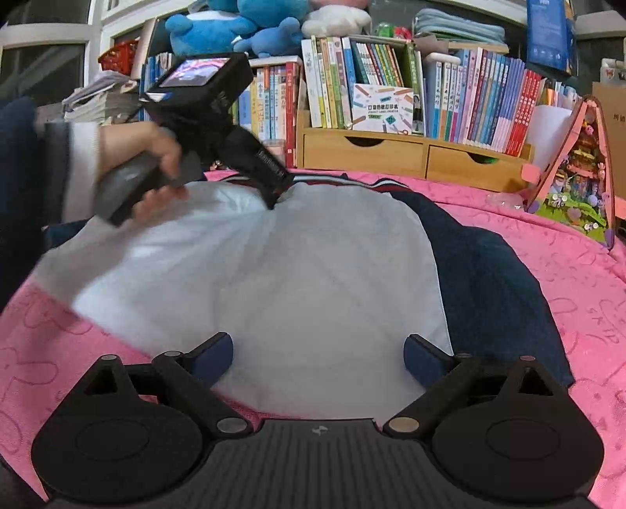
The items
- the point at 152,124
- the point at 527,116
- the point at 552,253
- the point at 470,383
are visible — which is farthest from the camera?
the point at 527,116

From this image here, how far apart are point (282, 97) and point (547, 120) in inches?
21.20

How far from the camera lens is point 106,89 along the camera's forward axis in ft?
1.383

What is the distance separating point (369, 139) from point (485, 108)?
0.266 m

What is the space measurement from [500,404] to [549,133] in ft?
1.981

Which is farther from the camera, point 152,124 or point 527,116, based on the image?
point 527,116

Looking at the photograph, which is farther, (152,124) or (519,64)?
(519,64)

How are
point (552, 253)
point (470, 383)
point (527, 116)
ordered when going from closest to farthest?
point (470, 383) → point (552, 253) → point (527, 116)

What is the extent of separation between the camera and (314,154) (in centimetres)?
52.3

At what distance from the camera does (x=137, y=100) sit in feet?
1.612

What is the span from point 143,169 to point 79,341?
5.53 inches

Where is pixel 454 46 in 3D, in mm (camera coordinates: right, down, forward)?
(273, -454, 416)

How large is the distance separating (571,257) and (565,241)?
5.0cm

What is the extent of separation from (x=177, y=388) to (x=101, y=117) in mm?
659

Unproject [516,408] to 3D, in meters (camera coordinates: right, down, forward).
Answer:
(0.048, 0.033, 0.054)

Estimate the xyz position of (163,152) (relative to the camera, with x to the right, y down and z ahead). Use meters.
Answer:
(-0.129, -0.097, 0.204)

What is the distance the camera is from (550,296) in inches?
8.02

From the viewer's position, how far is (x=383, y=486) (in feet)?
0.130

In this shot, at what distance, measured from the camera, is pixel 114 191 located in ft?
0.604

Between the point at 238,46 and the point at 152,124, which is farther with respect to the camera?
the point at 238,46

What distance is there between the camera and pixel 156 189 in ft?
0.709

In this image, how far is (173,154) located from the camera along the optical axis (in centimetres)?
21.1

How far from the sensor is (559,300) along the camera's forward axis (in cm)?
19.8
